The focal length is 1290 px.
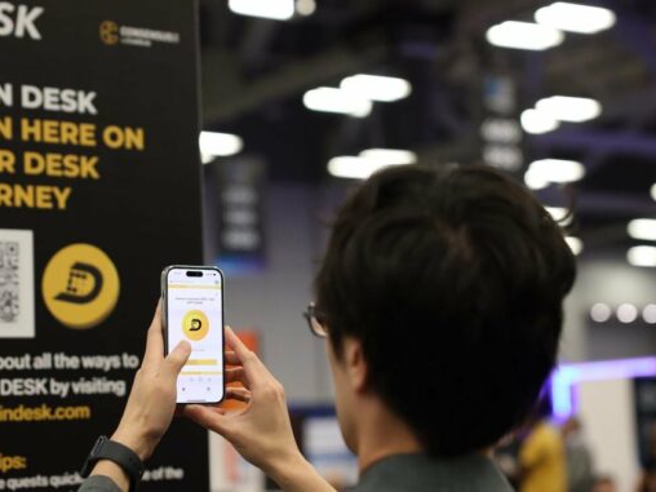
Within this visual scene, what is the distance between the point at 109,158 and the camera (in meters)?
2.53

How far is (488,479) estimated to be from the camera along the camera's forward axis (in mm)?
1272

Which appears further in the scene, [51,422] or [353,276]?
[51,422]

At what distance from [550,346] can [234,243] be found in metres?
13.0

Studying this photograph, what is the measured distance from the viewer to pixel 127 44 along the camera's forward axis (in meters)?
2.59

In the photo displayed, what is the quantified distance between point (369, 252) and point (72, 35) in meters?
1.47

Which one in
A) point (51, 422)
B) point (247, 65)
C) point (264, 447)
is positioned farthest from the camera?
point (247, 65)

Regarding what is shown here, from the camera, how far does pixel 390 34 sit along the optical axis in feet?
34.6

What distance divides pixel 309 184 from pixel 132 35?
16.5 meters

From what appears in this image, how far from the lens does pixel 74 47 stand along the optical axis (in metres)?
2.52

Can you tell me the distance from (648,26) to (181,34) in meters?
11.9

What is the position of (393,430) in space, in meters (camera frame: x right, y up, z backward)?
(0.06, -0.18, -1.26)

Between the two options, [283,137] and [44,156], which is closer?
[44,156]

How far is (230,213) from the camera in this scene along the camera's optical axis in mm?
14247

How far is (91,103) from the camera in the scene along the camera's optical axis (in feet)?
8.31

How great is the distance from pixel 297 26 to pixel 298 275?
552cm

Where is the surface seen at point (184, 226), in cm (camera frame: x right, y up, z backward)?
(-29, 4, -258)

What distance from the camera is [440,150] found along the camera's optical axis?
1169cm

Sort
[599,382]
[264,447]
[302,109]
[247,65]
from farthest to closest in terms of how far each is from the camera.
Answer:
[302,109] > [247,65] > [599,382] > [264,447]

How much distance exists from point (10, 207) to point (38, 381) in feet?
1.09

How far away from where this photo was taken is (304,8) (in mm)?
12280

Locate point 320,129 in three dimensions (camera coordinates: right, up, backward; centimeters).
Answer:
(-10, 166, -1841)
